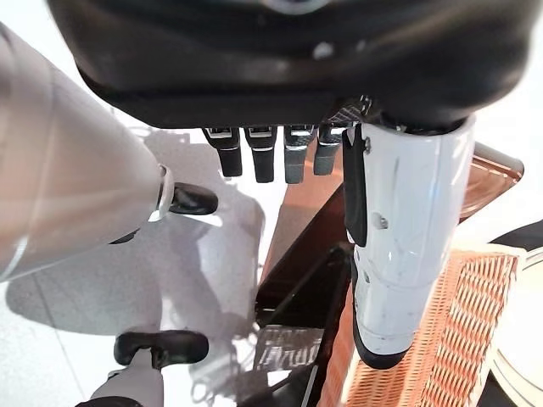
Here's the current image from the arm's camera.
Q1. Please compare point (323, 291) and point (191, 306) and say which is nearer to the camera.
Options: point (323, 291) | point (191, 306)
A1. point (323, 291)

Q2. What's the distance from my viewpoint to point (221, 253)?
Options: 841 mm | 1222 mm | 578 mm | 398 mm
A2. 578 mm

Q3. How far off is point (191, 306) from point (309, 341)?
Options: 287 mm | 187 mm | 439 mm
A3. 287 mm

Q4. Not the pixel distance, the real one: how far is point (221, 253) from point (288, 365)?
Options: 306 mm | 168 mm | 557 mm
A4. 306 mm

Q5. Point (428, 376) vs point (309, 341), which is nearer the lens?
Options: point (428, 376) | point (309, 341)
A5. point (428, 376)

